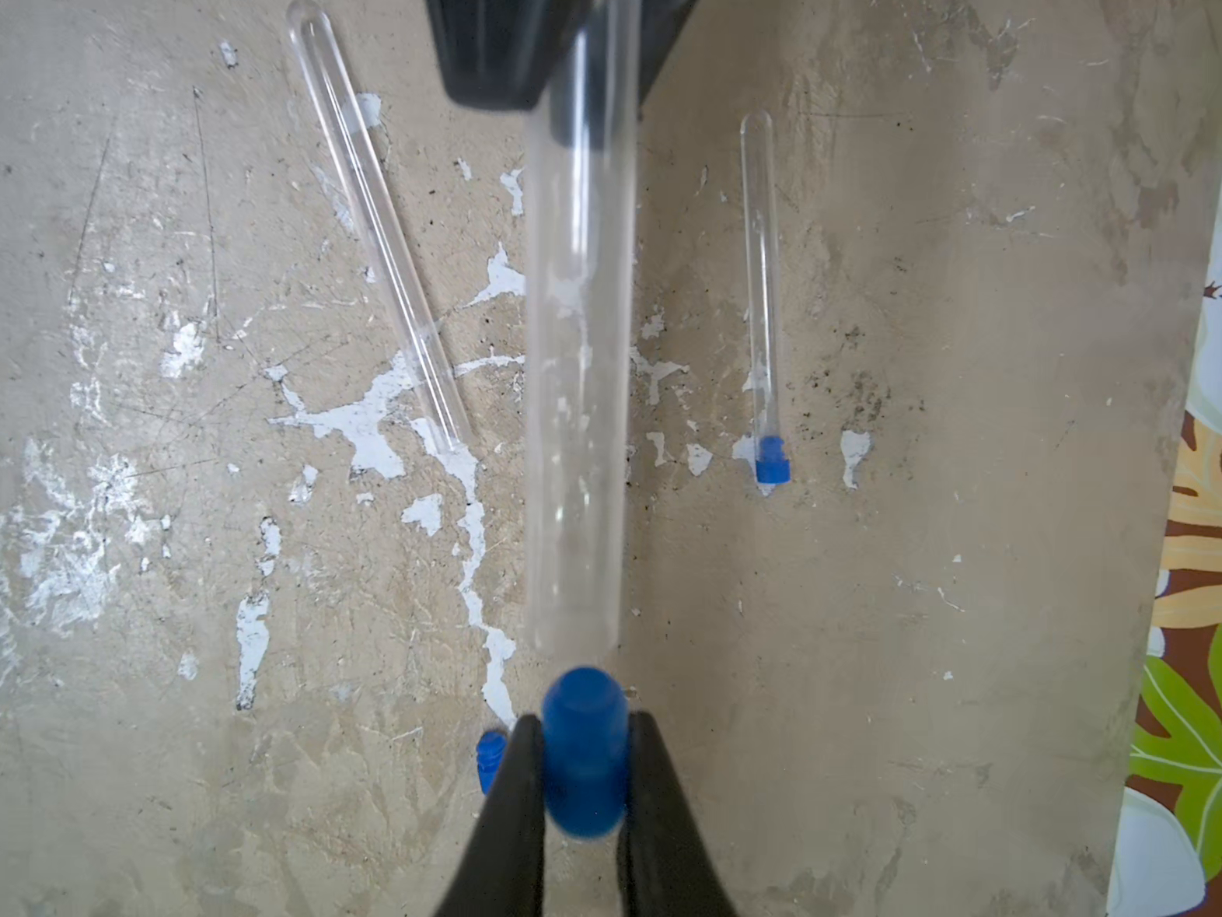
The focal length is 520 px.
<question>Looking from the bottom of the picture upward, is the capped tube seen later than the stopper?</question>
<answer>yes</answer>
<question>A scanner reads this picture one horizontal line at a time, beginning with the bottom line. Which of the stopper or the capped tube does it reach first?</question>
<answer>the stopper</answer>
<question>Suppose someone stood far beyond both objects, looking straight back toward the camera. Which would be farther from them, the capped tube or the stopper?</question>
<answer>the stopper</answer>
